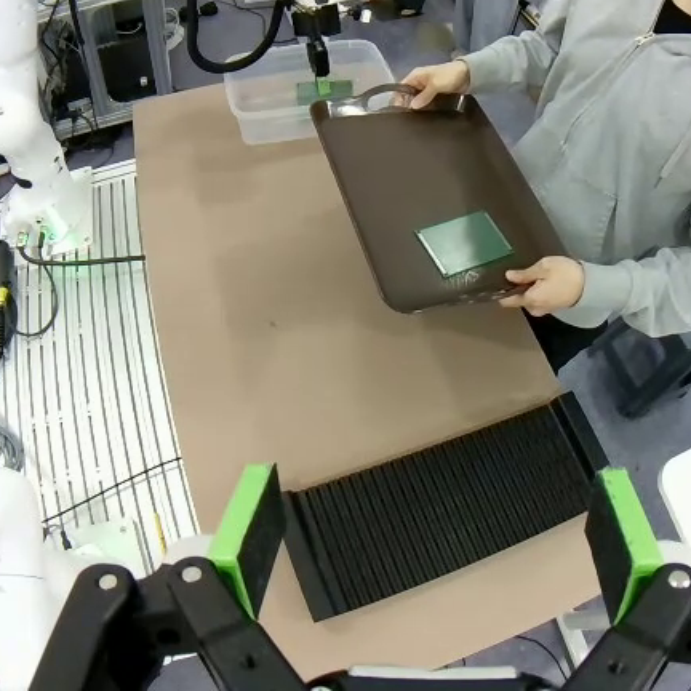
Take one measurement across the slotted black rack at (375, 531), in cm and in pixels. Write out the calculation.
True size ≈ 17.6 cm
Edge pixels: (427, 447), (468, 564)
Size in the image = √((468 − 427)² + (564 − 447)²) = 124 px
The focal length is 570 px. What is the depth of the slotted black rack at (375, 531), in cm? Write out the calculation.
Distance = focal length × true size ÷ size in the image = 570 × 17.6 ÷ 124 = 80.9 cm
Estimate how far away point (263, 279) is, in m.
0.923
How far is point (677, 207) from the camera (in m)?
0.741
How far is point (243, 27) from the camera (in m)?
2.602
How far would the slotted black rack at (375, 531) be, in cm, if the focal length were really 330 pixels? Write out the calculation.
Distance = focal length × true size ÷ size in the image = 330 × 17.6 ÷ 124 = 46.8 cm
